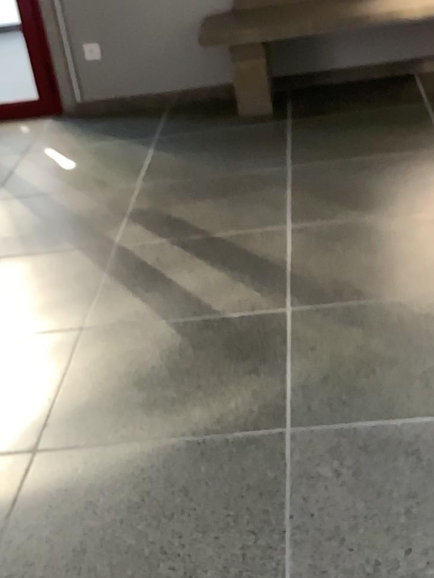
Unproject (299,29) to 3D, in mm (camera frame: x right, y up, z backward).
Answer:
(411, 1282, -4793)

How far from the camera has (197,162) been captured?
4.53 metres

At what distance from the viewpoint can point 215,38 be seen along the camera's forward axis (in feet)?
16.2

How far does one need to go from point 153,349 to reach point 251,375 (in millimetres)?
376

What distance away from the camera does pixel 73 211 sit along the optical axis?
418 centimetres

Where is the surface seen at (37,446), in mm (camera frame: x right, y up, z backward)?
(-485, -428, -2583)

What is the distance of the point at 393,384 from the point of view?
260cm

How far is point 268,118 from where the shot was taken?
16.3 feet

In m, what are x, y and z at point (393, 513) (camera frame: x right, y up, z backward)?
(0.40, -0.51, -2.14)

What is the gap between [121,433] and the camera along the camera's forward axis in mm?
2581

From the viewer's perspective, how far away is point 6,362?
303 centimetres

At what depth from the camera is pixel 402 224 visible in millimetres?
3541

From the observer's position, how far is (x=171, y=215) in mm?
3971

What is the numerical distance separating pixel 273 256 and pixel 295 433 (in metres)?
1.12
